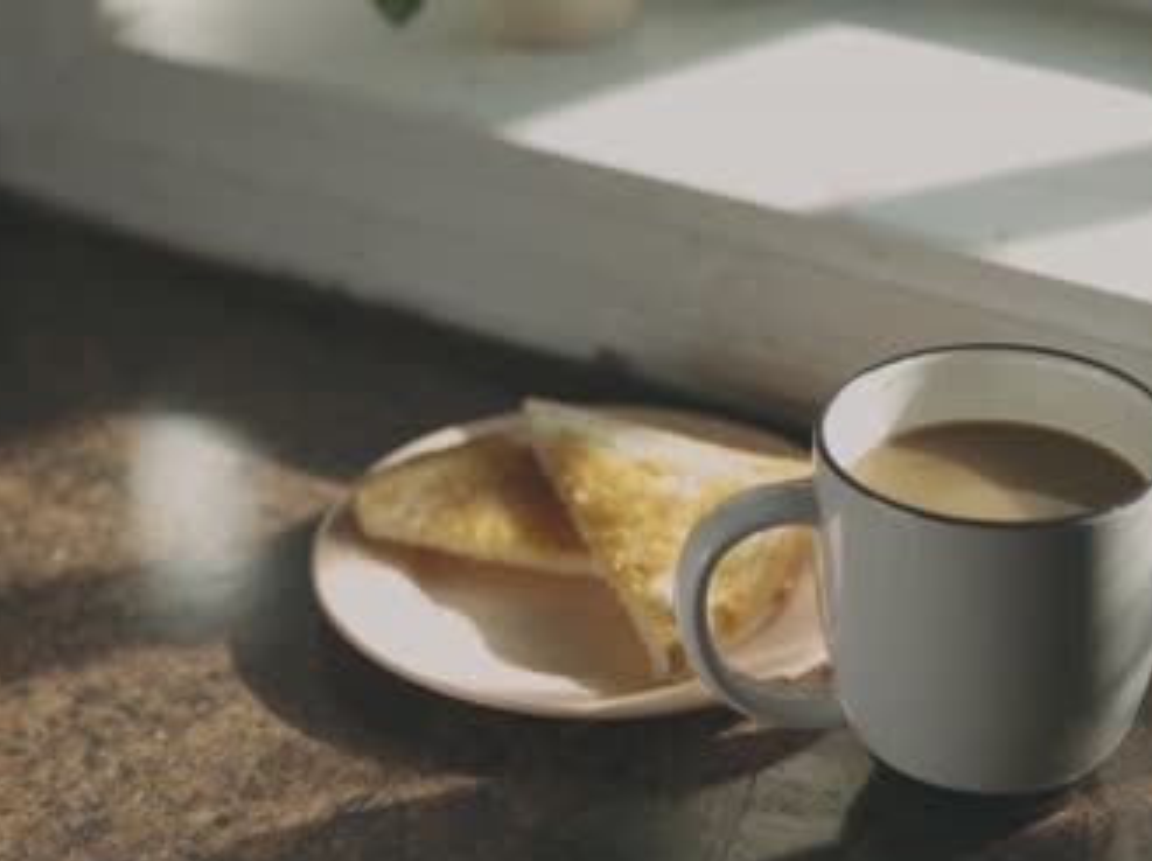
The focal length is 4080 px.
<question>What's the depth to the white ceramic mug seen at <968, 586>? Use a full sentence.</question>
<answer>From the lens, the white ceramic mug seen at <968, 586> is about 96.6 cm away.</answer>
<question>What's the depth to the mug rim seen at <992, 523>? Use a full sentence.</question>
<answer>From the lens, the mug rim seen at <992, 523> is about 95.5 cm away.</answer>
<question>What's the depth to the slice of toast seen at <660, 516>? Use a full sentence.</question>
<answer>From the lens, the slice of toast seen at <660, 516> is about 108.6 cm away.</answer>
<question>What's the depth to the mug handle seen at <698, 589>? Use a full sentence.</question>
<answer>From the lens, the mug handle seen at <698, 589> is about 100.2 cm away.</answer>
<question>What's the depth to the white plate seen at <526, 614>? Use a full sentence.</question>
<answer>From the lens, the white plate seen at <526, 614> is about 109.8 cm away.</answer>
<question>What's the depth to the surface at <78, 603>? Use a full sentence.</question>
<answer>From the lens, the surface at <78, 603> is about 111.9 cm away.</answer>
